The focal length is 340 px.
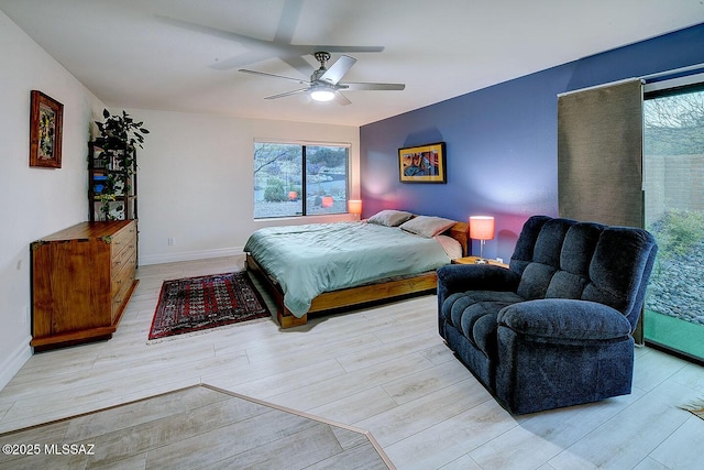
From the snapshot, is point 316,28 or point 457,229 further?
point 457,229

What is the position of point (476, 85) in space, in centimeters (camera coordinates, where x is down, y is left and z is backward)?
(-174, -146, -402)

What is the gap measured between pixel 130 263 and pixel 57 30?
2.35 metres

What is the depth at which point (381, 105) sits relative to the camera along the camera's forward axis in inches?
198

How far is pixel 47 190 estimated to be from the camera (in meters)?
2.96

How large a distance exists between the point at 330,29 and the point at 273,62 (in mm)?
898

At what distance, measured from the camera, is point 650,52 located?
107 inches

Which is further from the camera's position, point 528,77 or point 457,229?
point 457,229

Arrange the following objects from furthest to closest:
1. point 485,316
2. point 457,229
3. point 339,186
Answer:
point 339,186
point 457,229
point 485,316

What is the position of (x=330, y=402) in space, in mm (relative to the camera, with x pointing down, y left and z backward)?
(1007, 129, -2074)

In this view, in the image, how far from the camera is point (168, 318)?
3301 millimetres

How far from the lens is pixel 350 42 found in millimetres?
2764

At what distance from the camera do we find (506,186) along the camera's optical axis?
3.95 meters

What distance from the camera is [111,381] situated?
2.29 m

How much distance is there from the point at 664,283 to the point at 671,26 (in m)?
1.94

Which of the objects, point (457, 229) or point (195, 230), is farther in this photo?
point (195, 230)

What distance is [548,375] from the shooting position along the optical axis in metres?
1.88

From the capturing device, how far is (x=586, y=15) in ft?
7.70

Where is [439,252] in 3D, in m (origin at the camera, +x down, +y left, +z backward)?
(0.21, -1.02, -4.01)

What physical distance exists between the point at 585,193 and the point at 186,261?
5465 mm

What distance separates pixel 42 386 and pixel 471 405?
2704 mm

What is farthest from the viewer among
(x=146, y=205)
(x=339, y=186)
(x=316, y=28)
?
(x=339, y=186)

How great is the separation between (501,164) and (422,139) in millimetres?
1502
